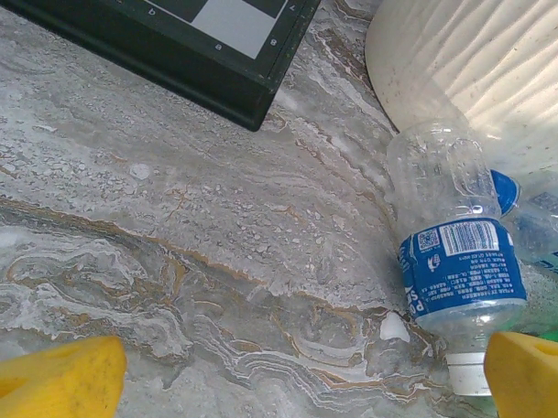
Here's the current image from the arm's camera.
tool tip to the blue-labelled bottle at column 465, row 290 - 5.0 inches
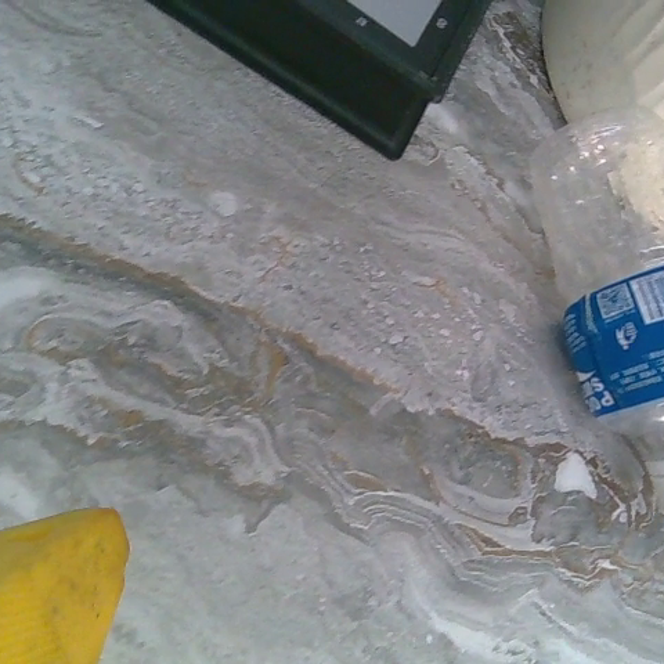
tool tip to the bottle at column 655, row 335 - 5.7 inches
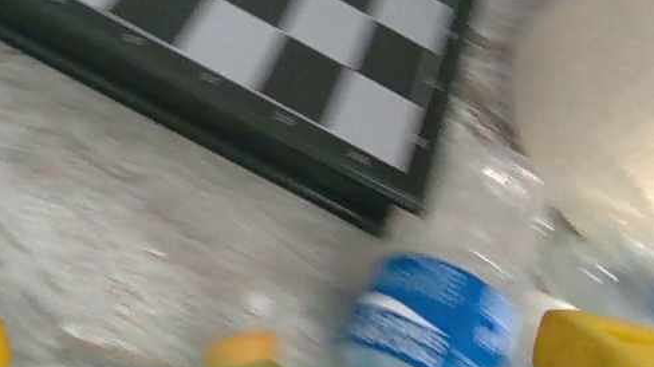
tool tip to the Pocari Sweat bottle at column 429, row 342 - 5.1 inches
